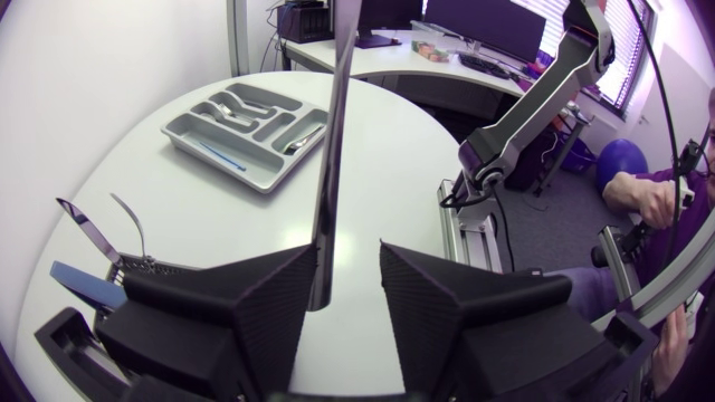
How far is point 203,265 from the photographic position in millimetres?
335

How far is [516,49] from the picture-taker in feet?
4.144

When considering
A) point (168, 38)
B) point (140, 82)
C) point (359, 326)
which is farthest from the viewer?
point (168, 38)

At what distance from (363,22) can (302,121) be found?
0.868m

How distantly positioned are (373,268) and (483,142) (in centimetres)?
24.6

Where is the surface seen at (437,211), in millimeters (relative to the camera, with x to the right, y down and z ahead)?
(171, 55, 455)

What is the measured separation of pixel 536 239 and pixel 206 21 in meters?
2.143

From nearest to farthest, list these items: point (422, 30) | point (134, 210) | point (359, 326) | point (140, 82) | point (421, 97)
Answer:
point (359, 326) → point (134, 210) → point (140, 82) → point (422, 30) → point (421, 97)

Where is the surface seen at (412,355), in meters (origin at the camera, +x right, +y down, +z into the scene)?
(0.021, 0.054, 0.064)

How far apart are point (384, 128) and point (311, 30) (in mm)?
882

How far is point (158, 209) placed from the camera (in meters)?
0.392

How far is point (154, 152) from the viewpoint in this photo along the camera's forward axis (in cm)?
50.4

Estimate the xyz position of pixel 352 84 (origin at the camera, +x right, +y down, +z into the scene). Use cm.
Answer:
(1.9, -33.5, 82.1)

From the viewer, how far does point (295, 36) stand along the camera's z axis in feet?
3.767

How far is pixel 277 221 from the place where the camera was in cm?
41.0

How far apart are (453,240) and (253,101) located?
2.070ft

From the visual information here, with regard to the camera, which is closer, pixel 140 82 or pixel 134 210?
pixel 134 210

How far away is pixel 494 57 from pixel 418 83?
2.453 ft

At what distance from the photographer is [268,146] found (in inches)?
19.03

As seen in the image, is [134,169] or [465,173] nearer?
[465,173]

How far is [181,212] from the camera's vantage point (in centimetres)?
39.6

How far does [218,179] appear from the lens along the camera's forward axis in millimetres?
464

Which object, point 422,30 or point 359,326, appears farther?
point 422,30
